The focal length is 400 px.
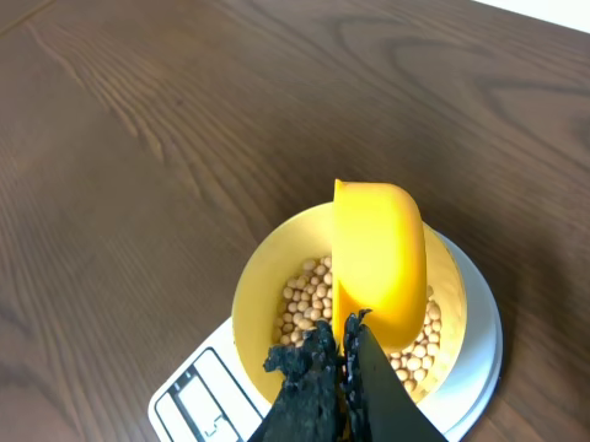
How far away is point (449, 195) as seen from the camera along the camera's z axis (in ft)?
0.995

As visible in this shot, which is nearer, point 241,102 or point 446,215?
point 446,215

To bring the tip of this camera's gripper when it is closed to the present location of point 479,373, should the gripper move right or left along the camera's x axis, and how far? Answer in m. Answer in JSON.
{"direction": "right", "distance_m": 0.090}

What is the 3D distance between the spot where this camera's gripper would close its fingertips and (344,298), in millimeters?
26

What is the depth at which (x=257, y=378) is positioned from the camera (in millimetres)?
199

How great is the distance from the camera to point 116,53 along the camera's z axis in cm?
56.0

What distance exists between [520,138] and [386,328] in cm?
26.6

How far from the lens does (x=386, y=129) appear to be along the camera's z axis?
355 millimetres

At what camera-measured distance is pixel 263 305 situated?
0.234 m

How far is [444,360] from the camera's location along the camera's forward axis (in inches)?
7.07

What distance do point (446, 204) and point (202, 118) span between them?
0.274 meters

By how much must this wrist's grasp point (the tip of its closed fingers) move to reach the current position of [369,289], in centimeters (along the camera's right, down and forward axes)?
(1.4, -1.4, 2.2)

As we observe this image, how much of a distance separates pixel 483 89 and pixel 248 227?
24.4cm

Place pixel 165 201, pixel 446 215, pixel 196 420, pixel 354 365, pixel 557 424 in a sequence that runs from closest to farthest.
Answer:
pixel 354 365 → pixel 557 424 → pixel 196 420 → pixel 446 215 → pixel 165 201

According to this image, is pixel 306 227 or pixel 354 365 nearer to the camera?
pixel 354 365

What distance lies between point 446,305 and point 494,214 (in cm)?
11.8

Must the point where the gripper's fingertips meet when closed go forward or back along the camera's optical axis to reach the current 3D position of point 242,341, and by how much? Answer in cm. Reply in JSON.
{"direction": "forward", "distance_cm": 11.7}

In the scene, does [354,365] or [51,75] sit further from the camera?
[51,75]

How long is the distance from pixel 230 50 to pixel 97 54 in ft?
0.702

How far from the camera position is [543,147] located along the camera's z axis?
299 mm

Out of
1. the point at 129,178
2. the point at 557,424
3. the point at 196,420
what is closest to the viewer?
the point at 557,424

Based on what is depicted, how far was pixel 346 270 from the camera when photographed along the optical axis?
0.391ft

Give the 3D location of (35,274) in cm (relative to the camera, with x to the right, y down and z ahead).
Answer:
(-24.1, 5.0, 39.1)

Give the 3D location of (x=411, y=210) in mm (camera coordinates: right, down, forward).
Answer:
(39, -3, 131)

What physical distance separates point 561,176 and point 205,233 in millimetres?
290

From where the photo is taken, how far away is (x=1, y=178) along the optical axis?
0.484m

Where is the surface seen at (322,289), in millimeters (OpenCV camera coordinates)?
(17, 41, 239)
